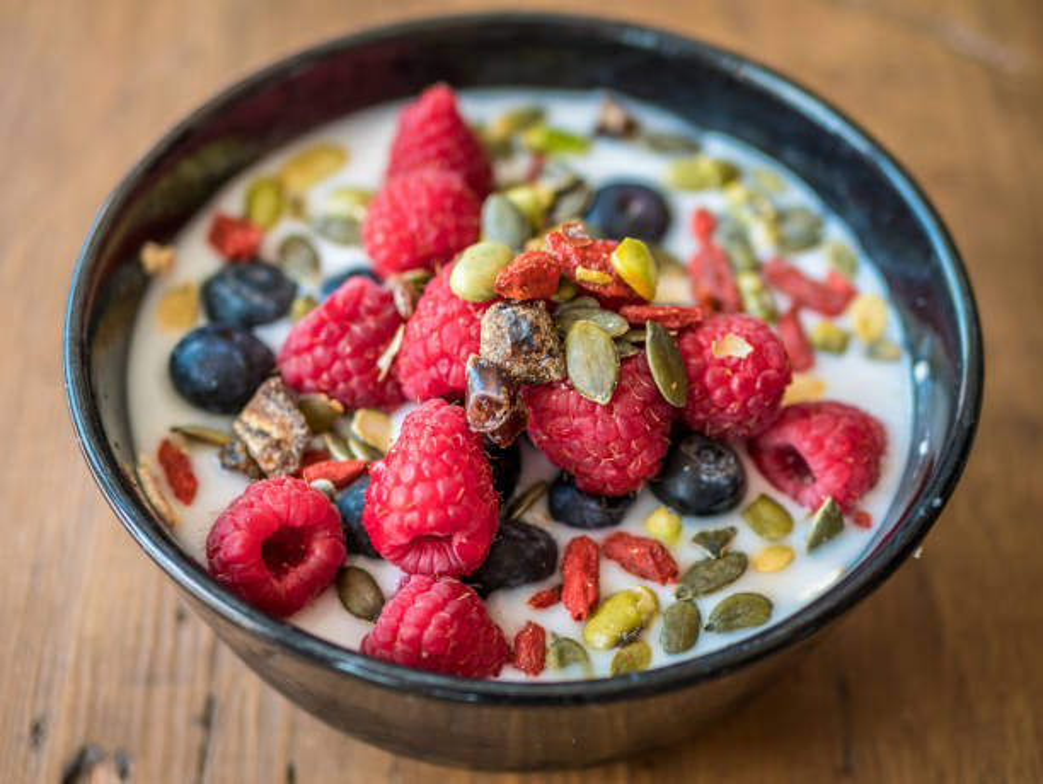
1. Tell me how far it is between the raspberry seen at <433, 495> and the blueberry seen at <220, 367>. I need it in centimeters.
4.6 centimeters
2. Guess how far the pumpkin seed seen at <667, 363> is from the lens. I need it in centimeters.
24.4 centimeters
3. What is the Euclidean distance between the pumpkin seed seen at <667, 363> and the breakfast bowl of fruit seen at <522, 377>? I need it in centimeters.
2.0 centimeters
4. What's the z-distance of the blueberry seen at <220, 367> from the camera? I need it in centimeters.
26.0 centimeters
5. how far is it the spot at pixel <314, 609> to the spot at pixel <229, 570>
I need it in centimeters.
1.3 centimeters
